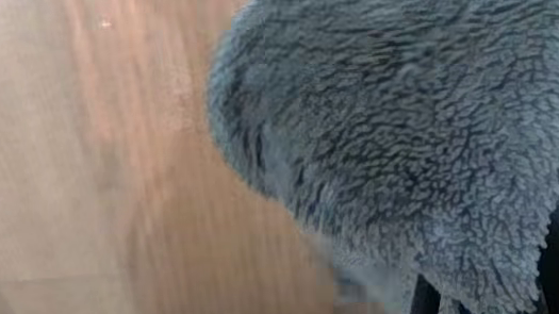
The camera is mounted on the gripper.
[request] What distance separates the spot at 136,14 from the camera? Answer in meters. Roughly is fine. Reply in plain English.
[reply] The spot at 136,14 sits 0.46 m from the camera.
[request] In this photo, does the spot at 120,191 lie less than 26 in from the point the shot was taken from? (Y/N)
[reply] Y
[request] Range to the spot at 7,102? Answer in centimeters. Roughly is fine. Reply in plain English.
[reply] Along the camera's viewing axis, the spot at 7,102 is 49 cm out.
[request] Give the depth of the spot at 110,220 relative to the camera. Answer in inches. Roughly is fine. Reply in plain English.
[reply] Looking through the camera, the spot at 110,220 is about 20 in away.
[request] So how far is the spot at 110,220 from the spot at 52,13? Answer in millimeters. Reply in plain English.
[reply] As the crow flies, the spot at 110,220 to the spot at 52,13 is 137 mm.
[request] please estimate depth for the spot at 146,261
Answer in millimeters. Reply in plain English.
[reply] Seen from the camera, the spot at 146,261 lies at a depth of 508 mm.
